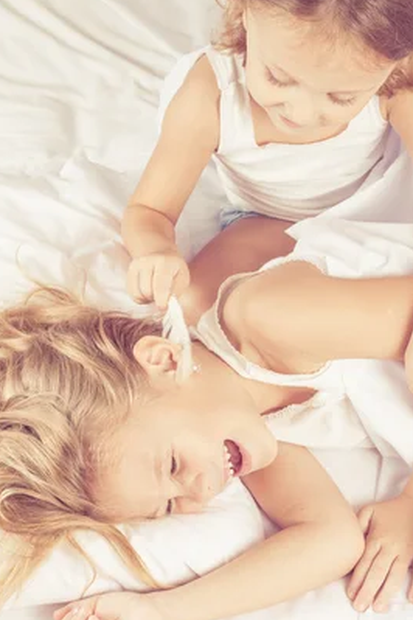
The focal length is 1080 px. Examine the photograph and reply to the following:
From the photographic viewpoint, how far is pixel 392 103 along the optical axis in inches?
49.5

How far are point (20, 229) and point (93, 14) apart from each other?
51 cm

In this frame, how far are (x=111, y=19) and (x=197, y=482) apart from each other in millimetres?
871

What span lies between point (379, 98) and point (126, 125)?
44 centimetres

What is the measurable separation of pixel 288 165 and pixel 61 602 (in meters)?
0.59

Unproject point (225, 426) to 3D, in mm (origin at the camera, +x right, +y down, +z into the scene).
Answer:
(20, 120, 1107)

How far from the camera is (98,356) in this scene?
3.67 feet

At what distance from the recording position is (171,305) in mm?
1156

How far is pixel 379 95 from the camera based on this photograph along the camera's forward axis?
49.3 inches

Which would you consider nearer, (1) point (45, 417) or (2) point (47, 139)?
(1) point (45, 417)

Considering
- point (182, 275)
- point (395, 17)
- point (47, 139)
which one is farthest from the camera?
point (47, 139)

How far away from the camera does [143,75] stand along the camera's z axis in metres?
1.61

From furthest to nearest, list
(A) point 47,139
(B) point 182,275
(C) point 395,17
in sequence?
(A) point 47,139 > (B) point 182,275 > (C) point 395,17

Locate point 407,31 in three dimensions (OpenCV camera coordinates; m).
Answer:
(0.19, -0.26, 1.03)

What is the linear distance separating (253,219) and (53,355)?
391mm

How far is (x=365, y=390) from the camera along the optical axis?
3.82 feet

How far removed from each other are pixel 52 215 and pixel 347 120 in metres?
0.41

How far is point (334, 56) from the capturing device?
3.28 feet

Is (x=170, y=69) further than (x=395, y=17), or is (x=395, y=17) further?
(x=170, y=69)

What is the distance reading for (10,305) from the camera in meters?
1.20

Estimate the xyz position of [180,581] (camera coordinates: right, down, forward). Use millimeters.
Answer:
(-26, 274, 1076)

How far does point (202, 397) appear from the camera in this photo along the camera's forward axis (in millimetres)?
1121
